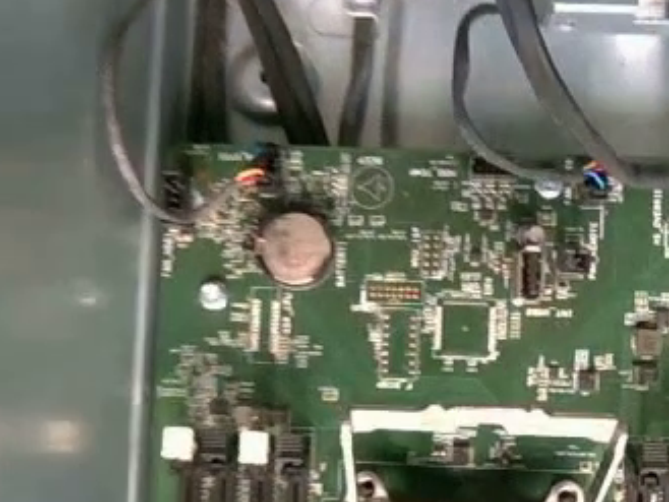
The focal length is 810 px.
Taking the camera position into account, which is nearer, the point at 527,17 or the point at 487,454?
the point at 527,17

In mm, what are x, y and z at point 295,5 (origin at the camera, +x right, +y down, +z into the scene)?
(-12, -77, 257)

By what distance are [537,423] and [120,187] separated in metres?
0.130

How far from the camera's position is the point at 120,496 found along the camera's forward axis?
219 millimetres

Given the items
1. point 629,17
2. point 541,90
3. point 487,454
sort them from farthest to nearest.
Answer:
1. point 487,454
2. point 541,90
3. point 629,17

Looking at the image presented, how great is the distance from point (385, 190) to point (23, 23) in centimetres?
10.5

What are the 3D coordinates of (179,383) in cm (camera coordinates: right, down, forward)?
(-4.4, 3.8, 23.3)

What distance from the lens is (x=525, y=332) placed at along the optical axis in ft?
0.730

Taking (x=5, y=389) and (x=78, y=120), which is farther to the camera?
(x=78, y=120)

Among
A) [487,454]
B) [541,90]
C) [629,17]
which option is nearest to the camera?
[629,17]

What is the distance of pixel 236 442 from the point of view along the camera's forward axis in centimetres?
21.9

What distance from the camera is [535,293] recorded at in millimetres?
210

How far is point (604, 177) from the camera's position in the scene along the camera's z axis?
0.675 ft

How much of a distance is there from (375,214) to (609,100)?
79mm

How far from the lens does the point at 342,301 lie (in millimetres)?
229

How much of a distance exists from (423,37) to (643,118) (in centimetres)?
7.1

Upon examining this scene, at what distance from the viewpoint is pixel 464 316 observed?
8.85 inches

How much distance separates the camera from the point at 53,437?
0.181m

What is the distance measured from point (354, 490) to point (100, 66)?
0.129 meters

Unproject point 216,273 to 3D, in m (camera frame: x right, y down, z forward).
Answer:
(-0.034, 0.007, 0.235)

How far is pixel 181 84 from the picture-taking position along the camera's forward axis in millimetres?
251

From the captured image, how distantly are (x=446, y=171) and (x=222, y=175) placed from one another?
6.5 centimetres
